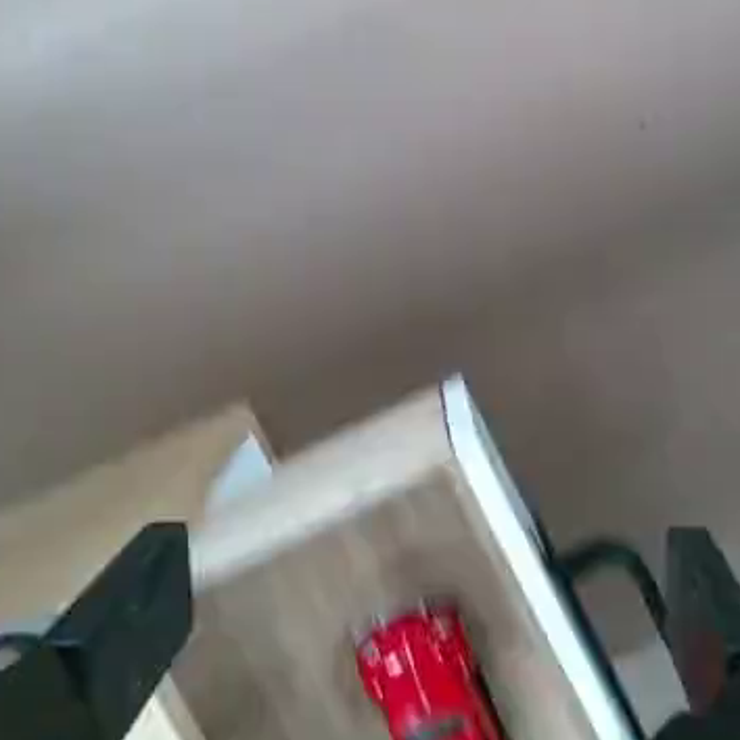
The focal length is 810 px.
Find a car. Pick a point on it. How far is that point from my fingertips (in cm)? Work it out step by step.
Where the fingertips would meet: pixel (433, 538), depth ≈ 15.6 cm
Car: pixel (425, 705), depth ≈ 31.6 cm
Forward = object depth − fingertip depth = 31.6 − 15.6 = 16.0 cm
Right of the fingertips ≈ -1.2 cm
Down from the fingertips ≈ 11.8 cm
Straight-line distance = √(forward² + right² + down²) = √(16.0² + (-1.2)² + 11.8²) = 19.9 cm
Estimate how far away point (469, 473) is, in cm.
29.0
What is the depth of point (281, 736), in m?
0.33
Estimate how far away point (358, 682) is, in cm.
32.8
